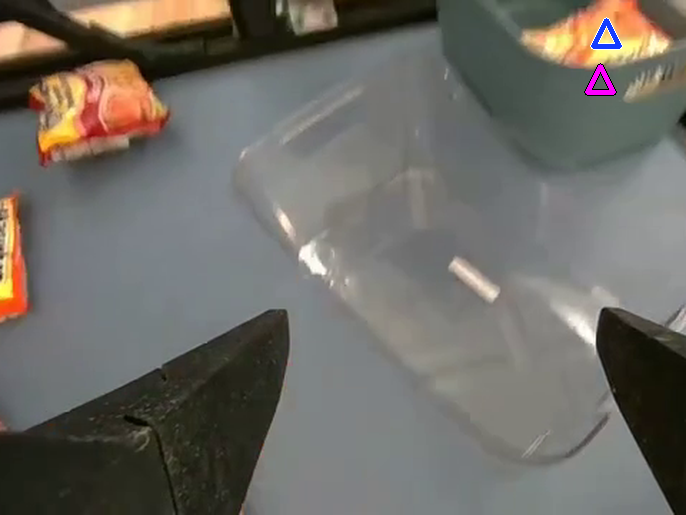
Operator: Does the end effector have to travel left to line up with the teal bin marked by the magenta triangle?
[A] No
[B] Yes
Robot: A
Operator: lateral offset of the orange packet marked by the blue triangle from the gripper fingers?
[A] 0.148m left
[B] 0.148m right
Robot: B
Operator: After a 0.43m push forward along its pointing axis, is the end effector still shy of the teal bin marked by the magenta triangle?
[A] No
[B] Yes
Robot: A
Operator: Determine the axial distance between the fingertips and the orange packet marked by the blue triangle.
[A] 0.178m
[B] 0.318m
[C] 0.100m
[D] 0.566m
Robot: B
